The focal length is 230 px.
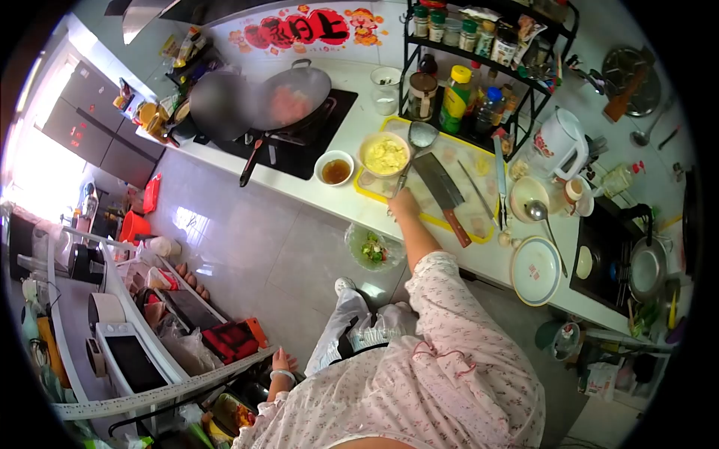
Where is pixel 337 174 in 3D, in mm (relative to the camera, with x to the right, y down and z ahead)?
(-38, -145, 675)

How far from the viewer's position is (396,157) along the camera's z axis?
1.997 ft

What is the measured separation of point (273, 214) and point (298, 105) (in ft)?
3.210

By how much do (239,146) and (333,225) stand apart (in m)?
0.771

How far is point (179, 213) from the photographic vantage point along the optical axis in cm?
346.0

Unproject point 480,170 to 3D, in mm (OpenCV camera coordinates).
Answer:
(401, -161, 613)

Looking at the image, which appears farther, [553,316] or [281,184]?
[553,316]

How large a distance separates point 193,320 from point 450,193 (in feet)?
4.790

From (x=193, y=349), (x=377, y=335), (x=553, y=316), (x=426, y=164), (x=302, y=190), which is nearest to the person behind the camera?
(x=377, y=335)

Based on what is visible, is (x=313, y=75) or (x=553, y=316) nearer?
(x=313, y=75)

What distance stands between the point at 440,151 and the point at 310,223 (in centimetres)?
101.8

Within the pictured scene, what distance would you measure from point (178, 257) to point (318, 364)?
196.3 centimetres

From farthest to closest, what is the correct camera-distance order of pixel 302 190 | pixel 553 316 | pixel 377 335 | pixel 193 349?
pixel 553 316 → pixel 193 349 → pixel 302 190 → pixel 377 335

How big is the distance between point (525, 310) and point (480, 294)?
38.6 centimetres

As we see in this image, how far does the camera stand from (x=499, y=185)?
58.9 centimetres

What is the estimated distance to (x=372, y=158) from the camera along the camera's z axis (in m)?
0.627

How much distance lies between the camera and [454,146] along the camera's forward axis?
64.9cm

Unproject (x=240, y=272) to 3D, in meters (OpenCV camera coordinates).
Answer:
(-0.836, 0.377, 1.585)

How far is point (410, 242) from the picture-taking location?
1.484 ft

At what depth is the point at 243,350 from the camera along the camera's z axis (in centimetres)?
111.0

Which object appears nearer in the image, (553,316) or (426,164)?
(426,164)

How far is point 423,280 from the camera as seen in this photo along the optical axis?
341mm

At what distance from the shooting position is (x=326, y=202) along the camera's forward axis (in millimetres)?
703
